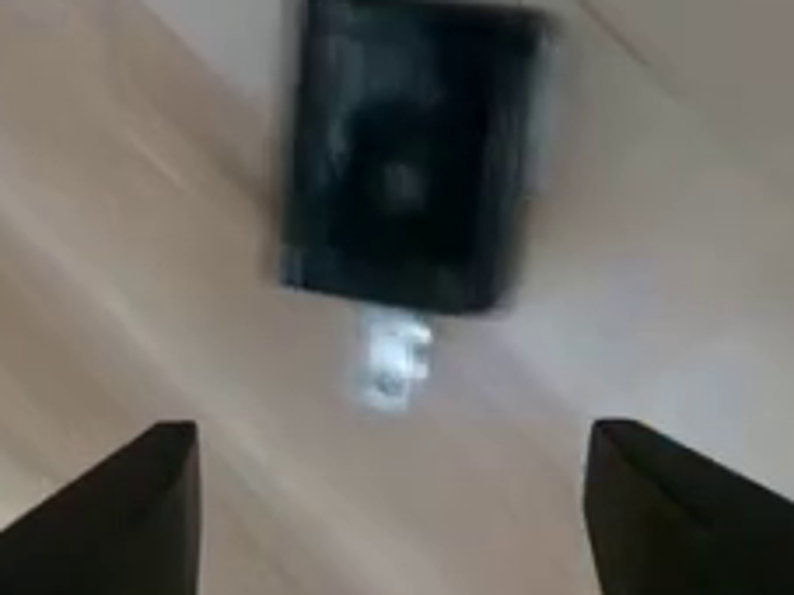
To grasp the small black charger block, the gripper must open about 29mm.
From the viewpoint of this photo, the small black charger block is 136mm away.
